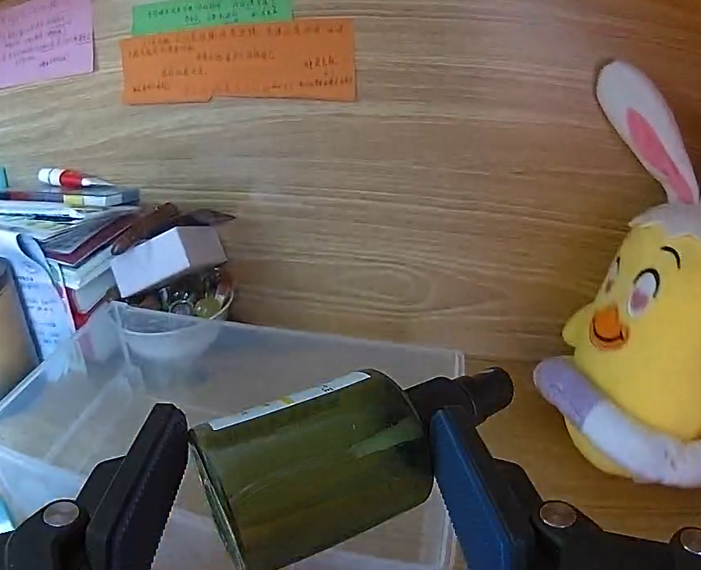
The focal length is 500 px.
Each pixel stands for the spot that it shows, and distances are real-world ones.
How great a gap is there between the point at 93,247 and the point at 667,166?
0.43m

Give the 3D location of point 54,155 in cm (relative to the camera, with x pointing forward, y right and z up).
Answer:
(43.0, -29.6, 13.4)

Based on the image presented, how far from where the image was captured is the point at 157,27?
357mm

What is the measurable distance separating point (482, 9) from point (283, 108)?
171 millimetres

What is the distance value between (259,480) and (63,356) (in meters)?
0.26

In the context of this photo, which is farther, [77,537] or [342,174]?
[342,174]

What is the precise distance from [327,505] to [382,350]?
0.710 ft

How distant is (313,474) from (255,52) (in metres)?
0.34

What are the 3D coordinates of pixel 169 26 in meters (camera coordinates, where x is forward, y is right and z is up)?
(0.355, -0.145, 0.216)

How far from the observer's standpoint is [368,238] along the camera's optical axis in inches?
15.98

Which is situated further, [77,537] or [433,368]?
[433,368]

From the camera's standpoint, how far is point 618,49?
296 millimetres

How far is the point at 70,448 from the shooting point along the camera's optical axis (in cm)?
29.4

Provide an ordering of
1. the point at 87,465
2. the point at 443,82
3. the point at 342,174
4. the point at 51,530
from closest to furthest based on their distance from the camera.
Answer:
the point at 51,530 → the point at 87,465 → the point at 443,82 → the point at 342,174

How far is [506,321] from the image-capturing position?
41.1 centimetres

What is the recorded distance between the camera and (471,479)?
90mm

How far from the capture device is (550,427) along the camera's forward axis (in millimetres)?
349

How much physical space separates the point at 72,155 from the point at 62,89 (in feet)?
0.22

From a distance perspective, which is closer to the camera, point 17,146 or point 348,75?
point 348,75

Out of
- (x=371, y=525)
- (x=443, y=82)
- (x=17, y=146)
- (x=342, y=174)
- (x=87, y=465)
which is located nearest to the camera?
(x=371, y=525)

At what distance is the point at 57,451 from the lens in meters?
0.28

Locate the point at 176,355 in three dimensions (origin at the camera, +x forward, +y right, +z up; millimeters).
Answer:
(359, -131, -53)

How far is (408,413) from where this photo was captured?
0.12m
